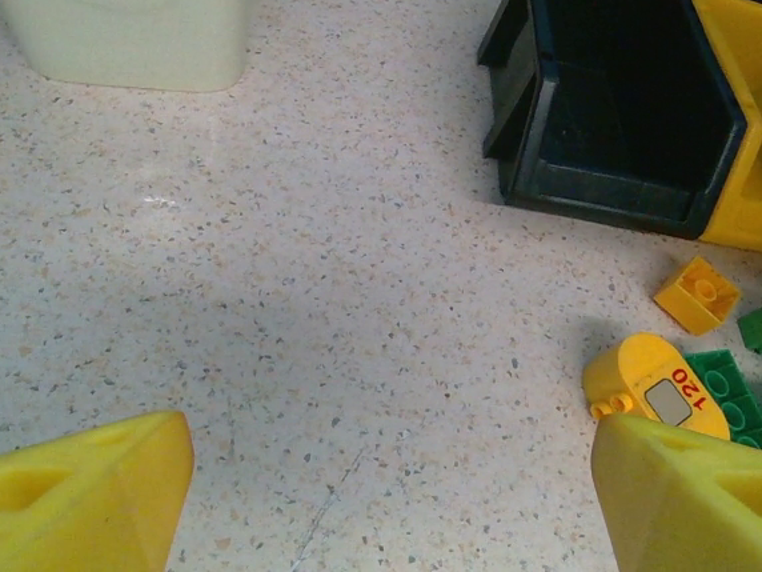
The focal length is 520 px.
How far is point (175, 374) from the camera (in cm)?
21.8
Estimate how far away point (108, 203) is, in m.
0.251
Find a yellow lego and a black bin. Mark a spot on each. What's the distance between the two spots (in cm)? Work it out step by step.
Yellow lego: at (642, 378), depth: about 23.5 cm
Black bin: at (618, 128), depth: about 37.1 cm
Difference in the image plane: about 15.5 cm
Depth difference = 37.1 - 23.5 = 13.6 cm
Distance = sqrt(difference in the image plane^2 + depth difference^2) = sqrt(15.5^2 + 13.6^2) = 20.6 cm
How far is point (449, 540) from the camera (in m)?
0.211
